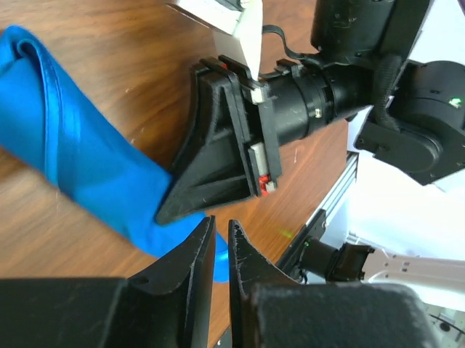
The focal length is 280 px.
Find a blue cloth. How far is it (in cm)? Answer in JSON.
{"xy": [52, 127], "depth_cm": 15.2}
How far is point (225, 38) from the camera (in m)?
0.179
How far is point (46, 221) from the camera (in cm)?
18.5
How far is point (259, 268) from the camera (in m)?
0.083
